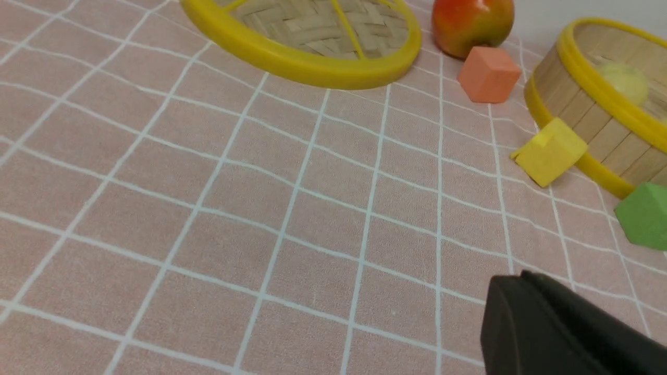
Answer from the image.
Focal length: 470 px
**Question:** Say whether the surface at (170, 41) is located less than 60 centimetres from the camera that shot this. True or false?
**Answer:** True.

**Question:** From this vantage point, how far off is the surface at (644, 148) in centimetres?
**Answer:** 36.6 centimetres.

**Question:** Distance of the surface at (73, 260) from the lens in centimetres?
**Answer:** 20.9 centimetres.

